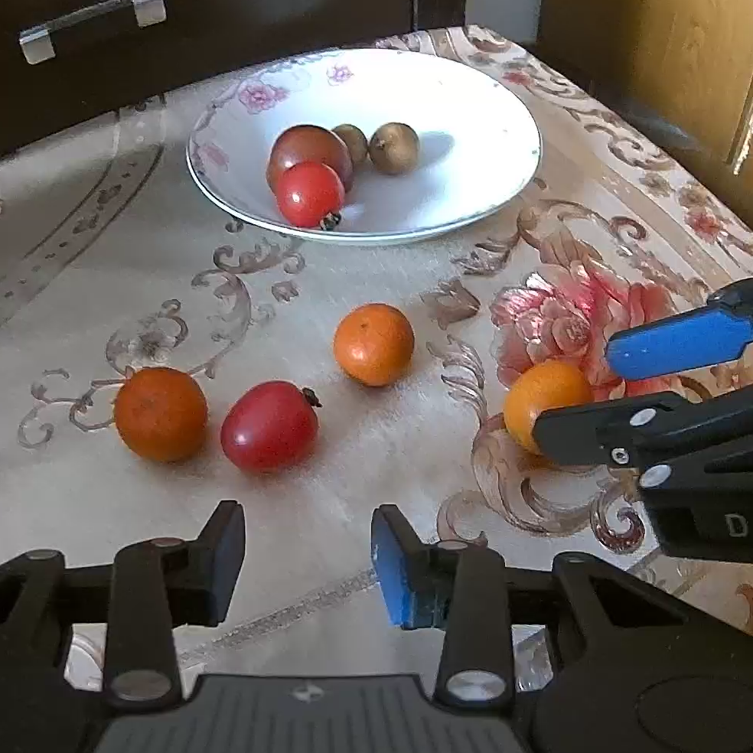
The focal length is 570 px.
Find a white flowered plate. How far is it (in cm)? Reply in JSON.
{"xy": [464, 90], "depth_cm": 29.6}
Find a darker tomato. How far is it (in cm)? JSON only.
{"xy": [312, 149], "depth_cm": 24.1}
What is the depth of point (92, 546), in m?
0.19
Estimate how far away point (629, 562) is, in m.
0.17
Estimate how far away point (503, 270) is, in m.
0.25
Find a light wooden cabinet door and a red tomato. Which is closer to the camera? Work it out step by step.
Light wooden cabinet door: at (724, 6), depth ~ 44.4 cm
Red tomato: at (311, 193), depth ~ 22.3 cm
Comparison: 22.3 < 44.4
Answer: red tomato
